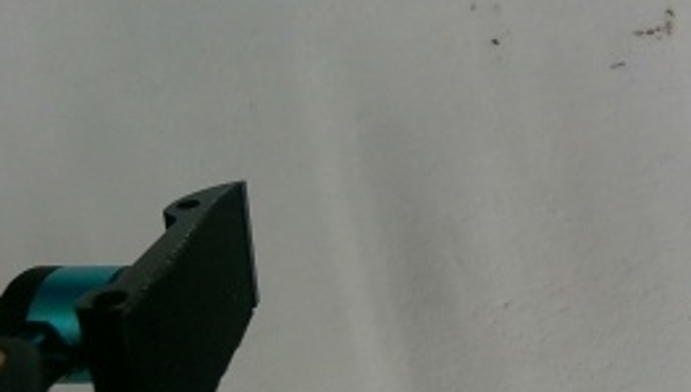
> depth of pixel (x=337, y=161)
Report lengths in inches.
7.4 inches
> For this image, determine the depth of pixel (x=350, y=56). Report lengths in inches.
7.3 inches
> What is the depth value of pixel (x=426, y=327)? Report lengths in inches.
7.6 inches
> depth of pixel (x=227, y=119)
Report lengths in inches.
7.5 inches
> Can you estimate how far pixel (x=384, y=40) is from pixel (x=426, y=327)? Report lengths in inches.
3.8 inches
> How far does pixel (x=379, y=338) sit from pixel (x=350, y=56)? Report lengths in inches.
3.7 inches
